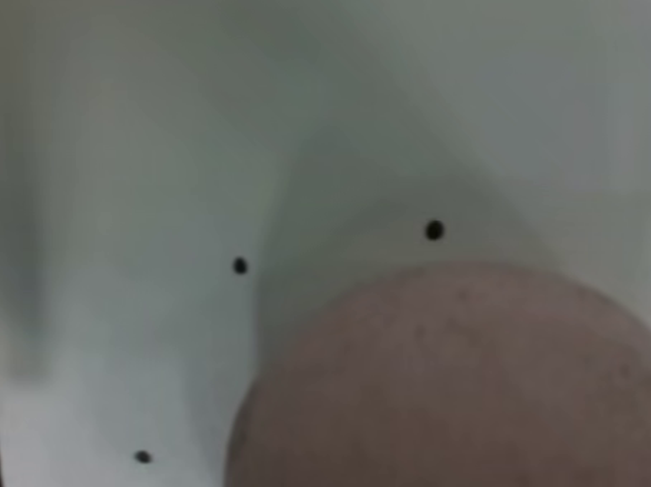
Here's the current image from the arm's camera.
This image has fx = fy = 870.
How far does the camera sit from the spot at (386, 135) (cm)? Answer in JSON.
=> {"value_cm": 12.7}
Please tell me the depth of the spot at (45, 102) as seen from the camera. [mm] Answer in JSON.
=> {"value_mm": 125}
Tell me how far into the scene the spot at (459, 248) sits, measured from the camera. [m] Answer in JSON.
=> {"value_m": 0.129}
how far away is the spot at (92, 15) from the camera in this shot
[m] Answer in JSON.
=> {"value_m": 0.124}
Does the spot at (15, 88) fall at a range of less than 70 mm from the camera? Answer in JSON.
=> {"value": false}
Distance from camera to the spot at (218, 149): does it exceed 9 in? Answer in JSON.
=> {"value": false}
